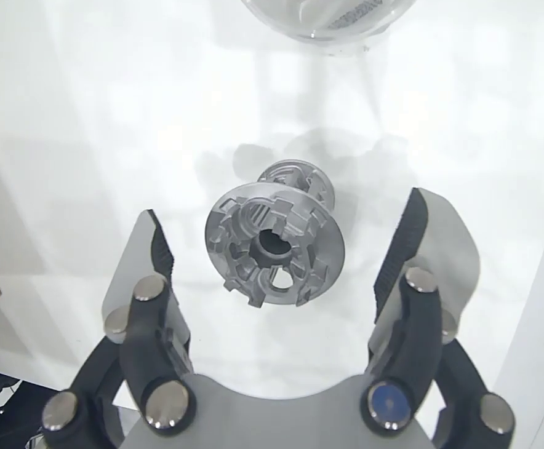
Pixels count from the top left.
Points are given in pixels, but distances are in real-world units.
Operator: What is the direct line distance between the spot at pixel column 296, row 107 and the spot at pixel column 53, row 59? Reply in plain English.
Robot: Just about 141 millimeters.
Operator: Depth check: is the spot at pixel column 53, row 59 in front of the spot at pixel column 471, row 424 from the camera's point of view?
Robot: nope
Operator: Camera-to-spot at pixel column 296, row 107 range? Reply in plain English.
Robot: I'd say 141 millimeters.
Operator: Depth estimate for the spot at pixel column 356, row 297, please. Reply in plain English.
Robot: I'd estimate 194 millimeters.
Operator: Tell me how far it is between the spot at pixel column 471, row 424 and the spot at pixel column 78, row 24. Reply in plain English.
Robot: It's about 225 millimeters.
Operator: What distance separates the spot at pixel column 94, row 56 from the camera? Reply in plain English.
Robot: About 153 millimeters.
